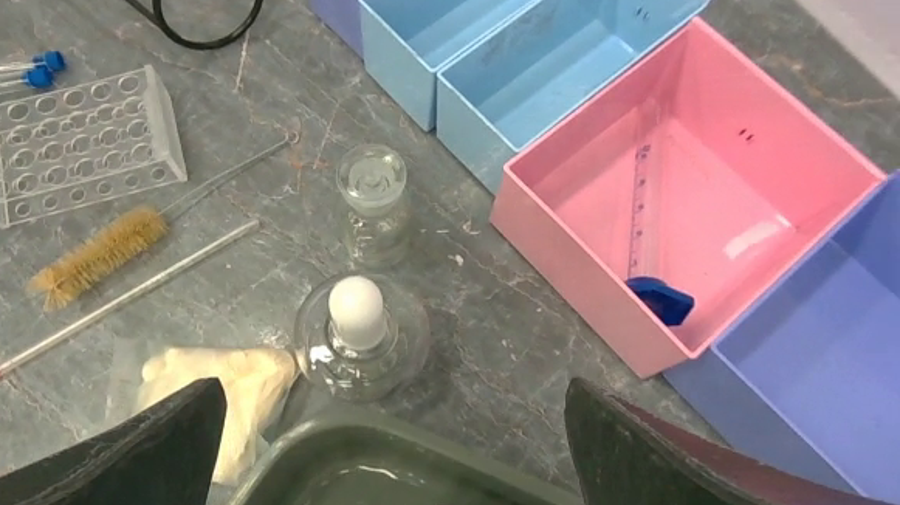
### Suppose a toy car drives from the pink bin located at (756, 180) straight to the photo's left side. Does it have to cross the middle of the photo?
yes

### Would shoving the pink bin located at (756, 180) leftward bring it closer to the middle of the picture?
yes

